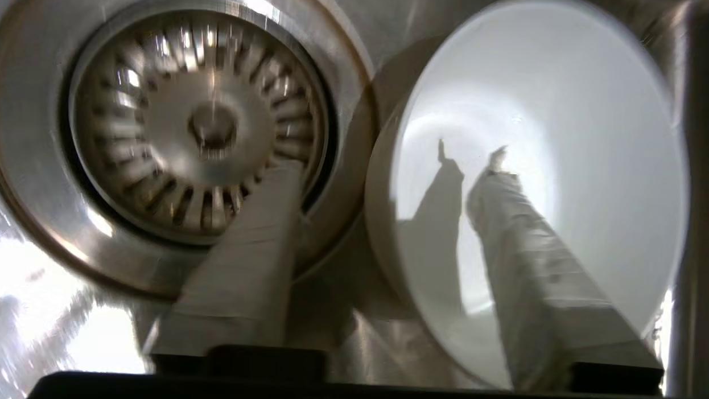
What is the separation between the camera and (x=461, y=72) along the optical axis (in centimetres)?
15.7

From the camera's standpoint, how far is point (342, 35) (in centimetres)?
15.1

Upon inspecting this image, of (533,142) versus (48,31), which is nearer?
(48,31)

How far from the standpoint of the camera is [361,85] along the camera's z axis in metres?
0.159

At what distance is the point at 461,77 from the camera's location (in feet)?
0.518

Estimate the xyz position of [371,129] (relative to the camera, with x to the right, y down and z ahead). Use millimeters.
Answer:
(8, -30, 160)

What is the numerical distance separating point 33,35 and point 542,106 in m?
0.214

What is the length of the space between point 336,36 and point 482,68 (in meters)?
0.065

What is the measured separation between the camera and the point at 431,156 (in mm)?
168

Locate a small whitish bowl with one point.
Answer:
[557,164]

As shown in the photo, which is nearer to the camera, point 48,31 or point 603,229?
point 48,31

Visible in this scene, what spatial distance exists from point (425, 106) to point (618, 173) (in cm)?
10.5

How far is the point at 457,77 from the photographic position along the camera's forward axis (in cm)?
15.7

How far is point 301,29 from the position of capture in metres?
0.153

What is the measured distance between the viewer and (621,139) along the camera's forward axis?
0.586 ft

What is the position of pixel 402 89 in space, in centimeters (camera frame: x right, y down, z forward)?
(2.1, -4.8, 16.1)

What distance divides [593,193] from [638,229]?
2.6cm

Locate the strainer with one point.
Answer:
[198,126]
